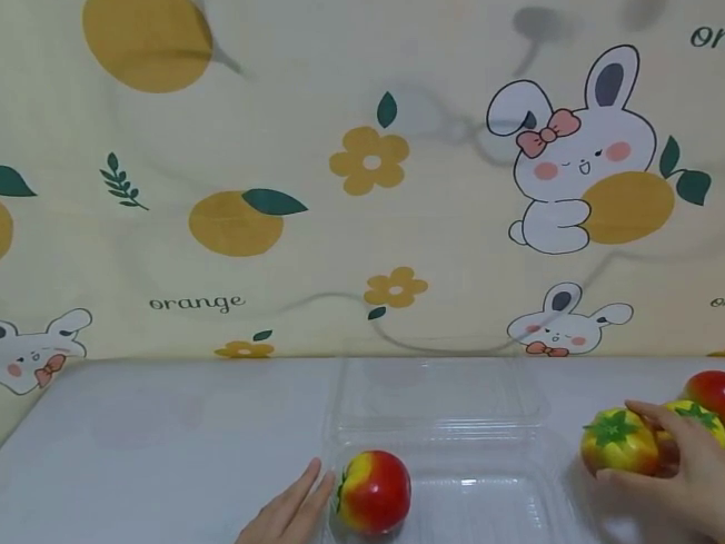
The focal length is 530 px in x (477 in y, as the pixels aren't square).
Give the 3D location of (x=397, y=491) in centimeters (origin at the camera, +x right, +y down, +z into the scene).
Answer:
(3.1, 20.7, 46.5)

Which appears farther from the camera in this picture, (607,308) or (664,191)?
(607,308)

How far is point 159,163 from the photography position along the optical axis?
460mm

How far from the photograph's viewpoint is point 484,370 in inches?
24.91

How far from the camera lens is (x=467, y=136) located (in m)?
0.453

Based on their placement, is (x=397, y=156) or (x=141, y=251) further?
(x=141, y=251)

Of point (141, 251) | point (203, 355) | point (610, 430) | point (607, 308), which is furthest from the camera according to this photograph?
point (203, 355)

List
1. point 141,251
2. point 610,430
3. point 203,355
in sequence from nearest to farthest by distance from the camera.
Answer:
point 610,430
point 141,251
point 203,355

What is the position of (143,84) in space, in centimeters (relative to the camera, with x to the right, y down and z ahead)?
(-16.4, -15.7, 40.6)

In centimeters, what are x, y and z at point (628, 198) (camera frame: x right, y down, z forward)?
(25.1, -7.6, 47.9)

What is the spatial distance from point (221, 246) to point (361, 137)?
0.615 feet

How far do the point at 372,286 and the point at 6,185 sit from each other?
0.352m

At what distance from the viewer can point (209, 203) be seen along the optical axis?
0.493 meters

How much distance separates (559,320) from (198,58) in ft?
1.609

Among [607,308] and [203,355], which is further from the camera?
[203,355]

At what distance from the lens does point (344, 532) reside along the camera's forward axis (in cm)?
48.0

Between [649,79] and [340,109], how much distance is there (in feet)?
0.816

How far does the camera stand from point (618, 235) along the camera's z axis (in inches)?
20.24

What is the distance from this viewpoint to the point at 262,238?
528 mm

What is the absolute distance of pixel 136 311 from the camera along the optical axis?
61.0 centimetres

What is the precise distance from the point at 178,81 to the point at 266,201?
134 mm

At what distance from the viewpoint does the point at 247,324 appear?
2.092 feet

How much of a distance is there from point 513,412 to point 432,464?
0.114 metres
